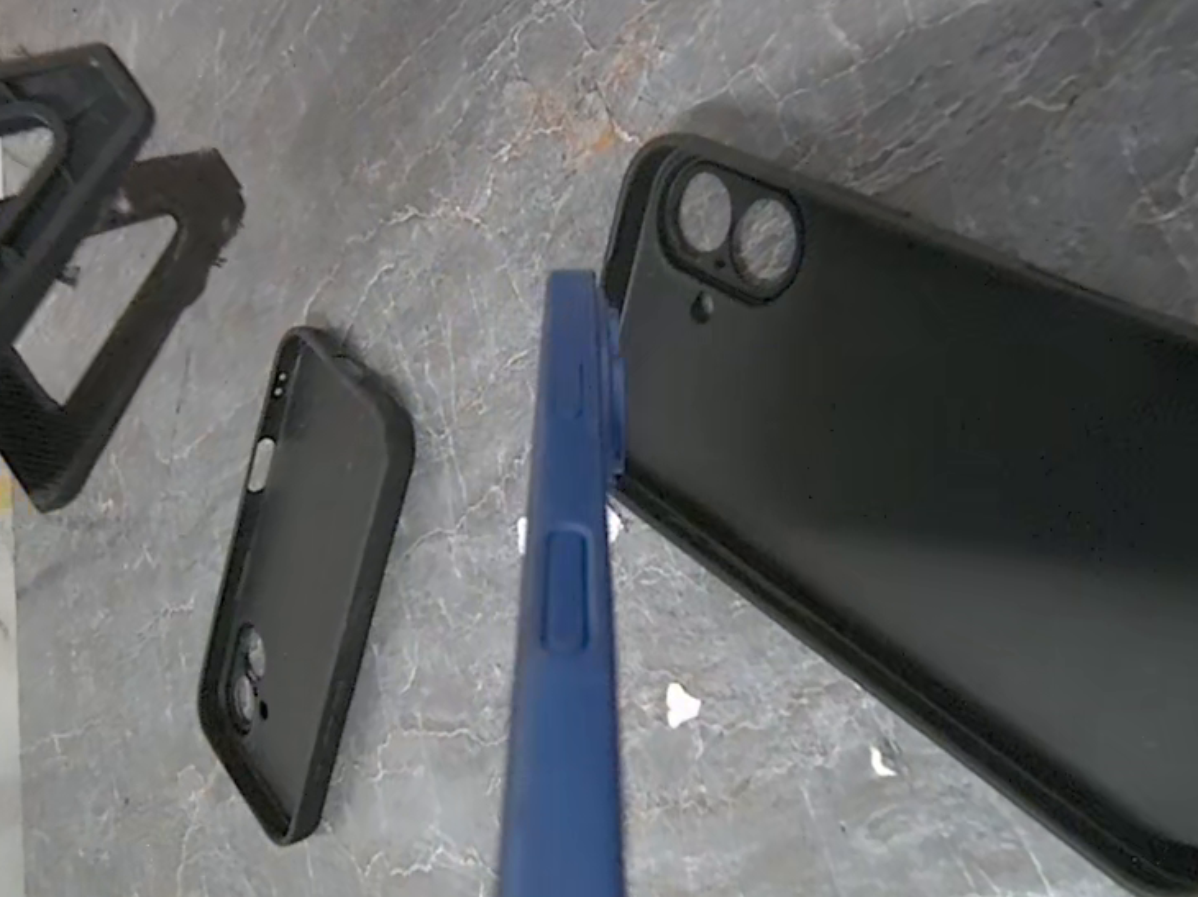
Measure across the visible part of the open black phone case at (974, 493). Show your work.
Actual size ~ 7.4 cm
Edge pixels: (885, 702), (1065, 284)
Size in the image = sqrt((1065 - 885)**2 + (702 - 284)**2) = 455 px
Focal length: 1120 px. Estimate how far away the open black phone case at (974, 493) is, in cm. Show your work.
Depth = focal length * actual size / size in the image = 1120 * 7.4 / 455 = 18.2 cm
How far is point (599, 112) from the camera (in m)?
0.259
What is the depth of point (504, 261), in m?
0.287
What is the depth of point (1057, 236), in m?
0.179
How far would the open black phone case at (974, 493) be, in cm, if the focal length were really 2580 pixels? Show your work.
Depth = focal length * actual size / size in the image = 2580 * 7.4 / 455 = 42.0 cm
